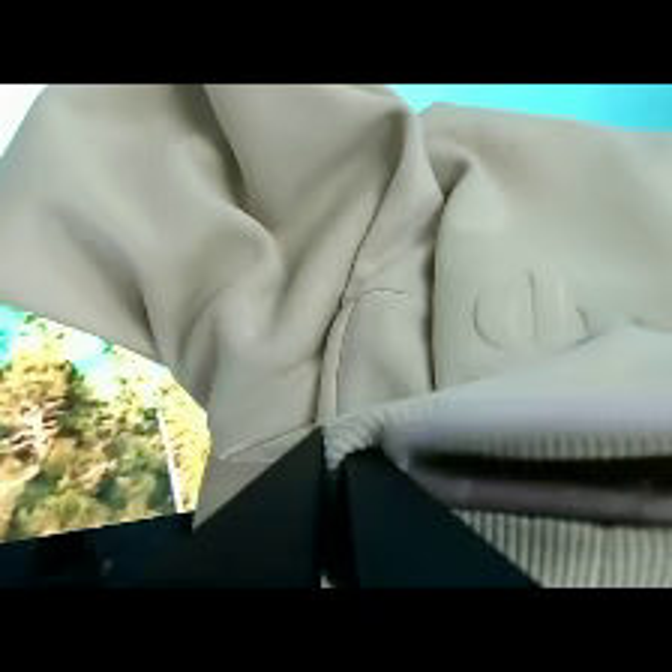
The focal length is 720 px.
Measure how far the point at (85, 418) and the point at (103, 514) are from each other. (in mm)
48 mm

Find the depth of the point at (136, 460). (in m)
0.348 m

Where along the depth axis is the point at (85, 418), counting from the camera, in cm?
33.8 cm

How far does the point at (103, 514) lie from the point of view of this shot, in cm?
34.7 cm

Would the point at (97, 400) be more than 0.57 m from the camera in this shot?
Nope

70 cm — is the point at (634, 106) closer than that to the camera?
Yep

